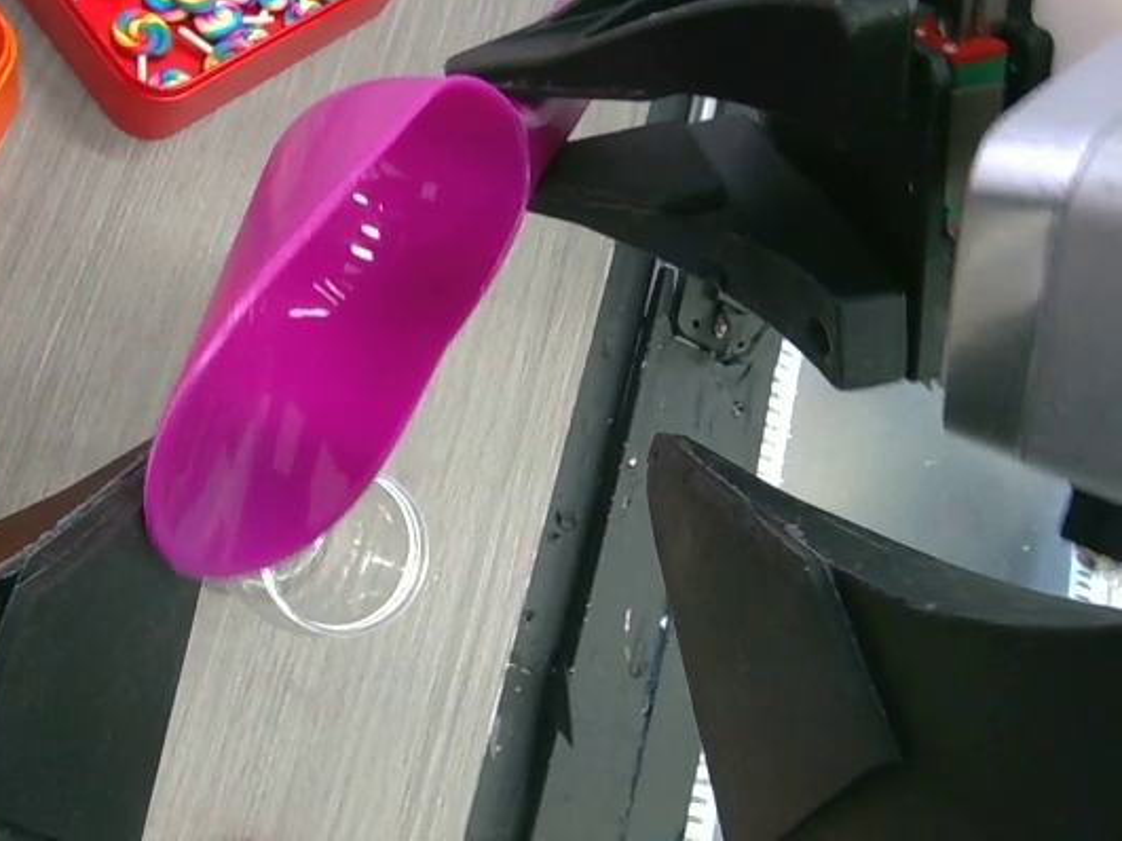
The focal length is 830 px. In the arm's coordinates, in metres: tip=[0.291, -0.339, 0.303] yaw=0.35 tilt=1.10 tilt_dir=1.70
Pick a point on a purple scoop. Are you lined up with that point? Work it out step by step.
Purple scoop: pixel (391, 195)
Spot straight below the gripper: (394, 444)
Error right in the picture ≈ 0.001 m
Error up in the picture ≈ 0.054 m
Picture right, in the arm's axes = (cos(yaw), sin(yaw)) = (cos(0.35), sin(0.35)) = (0.939, 0.343)
Picture up, in the arm's axes = (-sin(yaw), cos(yaw)) = (-0.343, 0.939)
Move = error right × picture right + error up × picture up = 0.001 × (0.939, 0.343) + 0.054 × (-0.343, 0.939) = (-0.018, 0.051) m
Goal = tip + move = (0.291, -0.339) + (-0.018, 0.051) = (0.273, -0.288) m
Distance to move = √((-0.018)² + 0.051²) = 0.054 m
Lined up (within 0.02 m)? 0.054 ≥ 0.02, so no
